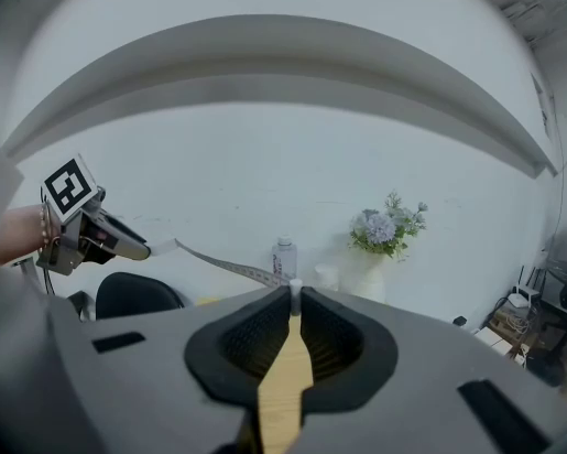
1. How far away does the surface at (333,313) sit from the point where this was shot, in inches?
3.0 inches.
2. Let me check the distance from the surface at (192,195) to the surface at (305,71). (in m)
0.501 meters.
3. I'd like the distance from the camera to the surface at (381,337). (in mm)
54 millimeters.
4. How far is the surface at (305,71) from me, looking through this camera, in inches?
14.5 inches.
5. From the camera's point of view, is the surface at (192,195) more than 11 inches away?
Yes.
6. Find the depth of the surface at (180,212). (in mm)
462 millimeters.
